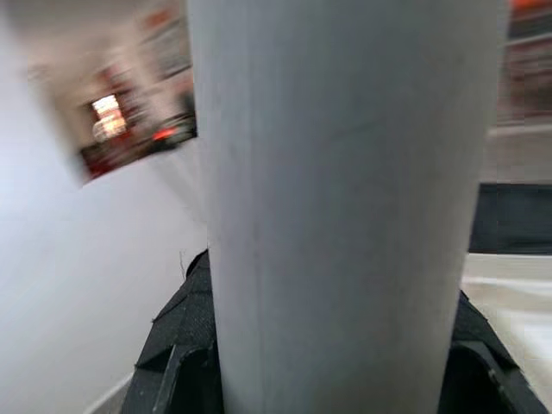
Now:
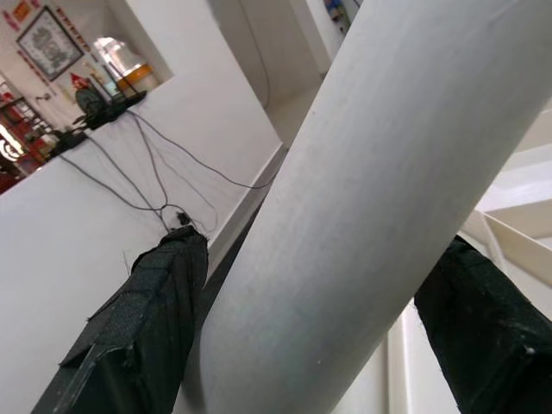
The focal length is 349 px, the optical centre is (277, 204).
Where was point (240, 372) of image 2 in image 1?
out of view
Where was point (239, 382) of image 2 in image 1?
out of view
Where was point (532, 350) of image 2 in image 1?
on the gripper
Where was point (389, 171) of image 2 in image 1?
out of view
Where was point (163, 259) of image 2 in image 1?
on the gripper
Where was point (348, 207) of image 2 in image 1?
out of view
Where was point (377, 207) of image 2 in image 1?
out of view
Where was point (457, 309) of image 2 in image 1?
on the gripper
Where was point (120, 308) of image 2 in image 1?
on the gripper
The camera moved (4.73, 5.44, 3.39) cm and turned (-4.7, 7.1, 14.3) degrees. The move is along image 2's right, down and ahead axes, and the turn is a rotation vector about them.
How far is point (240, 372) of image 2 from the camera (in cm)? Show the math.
Match in image 1: out of view, so can't triangulate
Estimated depth ≈ 7.2 cm
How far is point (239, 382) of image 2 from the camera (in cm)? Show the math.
Match in image 1: out of view, so can't triangulate
Estimated depth ≈ 7.2 cm
